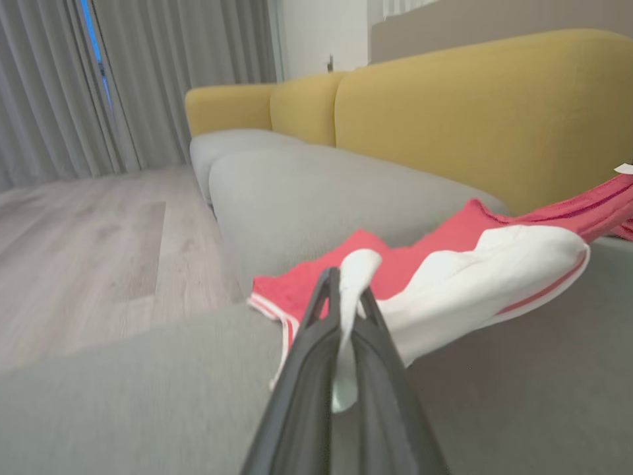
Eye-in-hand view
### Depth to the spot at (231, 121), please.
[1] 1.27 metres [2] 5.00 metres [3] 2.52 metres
[3] 2.52 metres

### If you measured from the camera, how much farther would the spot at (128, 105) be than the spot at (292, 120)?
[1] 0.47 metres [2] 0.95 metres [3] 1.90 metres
[2] 0.95 metres

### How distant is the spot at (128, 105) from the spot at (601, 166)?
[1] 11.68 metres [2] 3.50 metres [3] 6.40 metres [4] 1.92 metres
[2] 3.50 metres

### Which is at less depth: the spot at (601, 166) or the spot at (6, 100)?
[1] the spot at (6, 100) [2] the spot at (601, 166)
[2] the spot at (601, 166)

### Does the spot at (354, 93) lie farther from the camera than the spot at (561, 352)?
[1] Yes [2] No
[1] Yes

